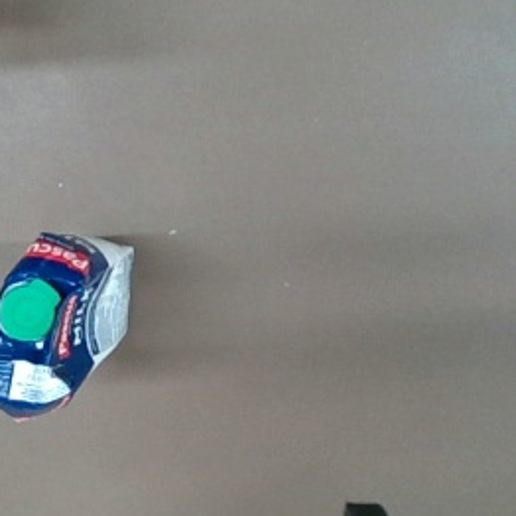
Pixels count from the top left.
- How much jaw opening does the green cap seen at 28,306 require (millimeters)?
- I'd say 32 mm.
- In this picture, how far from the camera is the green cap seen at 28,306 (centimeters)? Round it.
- About 42 cm.
